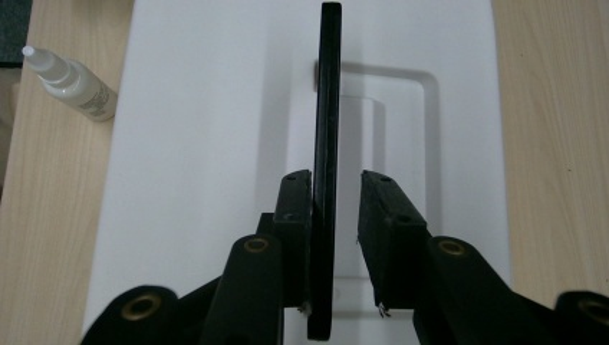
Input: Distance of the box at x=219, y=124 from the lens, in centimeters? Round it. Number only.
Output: 13
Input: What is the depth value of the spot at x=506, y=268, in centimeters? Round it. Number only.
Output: 13
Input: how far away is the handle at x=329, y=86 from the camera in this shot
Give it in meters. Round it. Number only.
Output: 0.09
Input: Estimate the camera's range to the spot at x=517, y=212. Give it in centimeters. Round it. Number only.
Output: 30
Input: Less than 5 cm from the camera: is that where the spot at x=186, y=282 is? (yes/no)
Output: no
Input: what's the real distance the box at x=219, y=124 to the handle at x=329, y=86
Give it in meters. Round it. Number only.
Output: 0.06
